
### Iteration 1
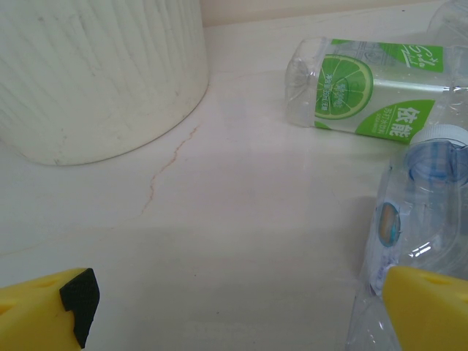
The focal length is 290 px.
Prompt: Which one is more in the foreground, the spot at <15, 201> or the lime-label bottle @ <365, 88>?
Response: the lime-label bottle @ <365, 88>

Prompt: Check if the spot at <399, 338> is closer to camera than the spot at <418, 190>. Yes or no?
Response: yes


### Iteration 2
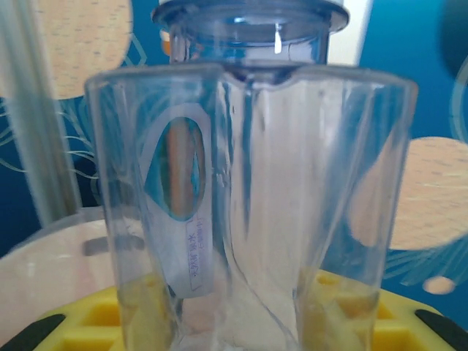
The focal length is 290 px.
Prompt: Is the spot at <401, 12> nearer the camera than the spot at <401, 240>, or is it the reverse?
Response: the spot at <401, 12>

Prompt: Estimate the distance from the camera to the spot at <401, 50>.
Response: 12 inches

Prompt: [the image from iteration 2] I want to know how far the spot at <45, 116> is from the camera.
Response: 15 inches


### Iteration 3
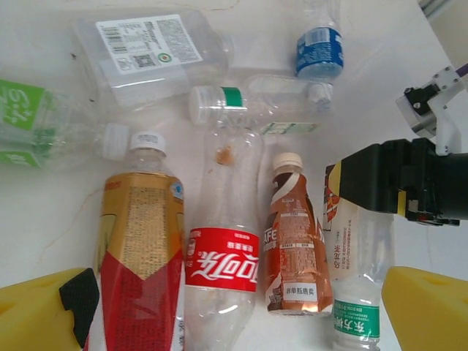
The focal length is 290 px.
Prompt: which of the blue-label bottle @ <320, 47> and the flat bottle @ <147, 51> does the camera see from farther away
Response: the blue-label bottle

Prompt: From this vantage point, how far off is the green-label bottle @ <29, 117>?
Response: 8 inches

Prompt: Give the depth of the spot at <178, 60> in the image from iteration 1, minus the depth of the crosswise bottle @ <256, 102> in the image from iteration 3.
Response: -3 inches

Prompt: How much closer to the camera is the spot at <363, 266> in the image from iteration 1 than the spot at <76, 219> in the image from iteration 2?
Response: 8 inches

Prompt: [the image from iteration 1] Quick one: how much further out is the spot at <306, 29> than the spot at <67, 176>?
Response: 5 inches

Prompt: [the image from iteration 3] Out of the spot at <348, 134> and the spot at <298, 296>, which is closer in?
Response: the spot at <298, 296>

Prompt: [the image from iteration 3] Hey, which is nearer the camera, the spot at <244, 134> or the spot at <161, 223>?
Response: the spot at <161, 223>

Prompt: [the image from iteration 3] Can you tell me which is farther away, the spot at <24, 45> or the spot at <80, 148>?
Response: the spot at <24, 45>

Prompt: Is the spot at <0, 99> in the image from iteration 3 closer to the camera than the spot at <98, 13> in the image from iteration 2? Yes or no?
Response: yes

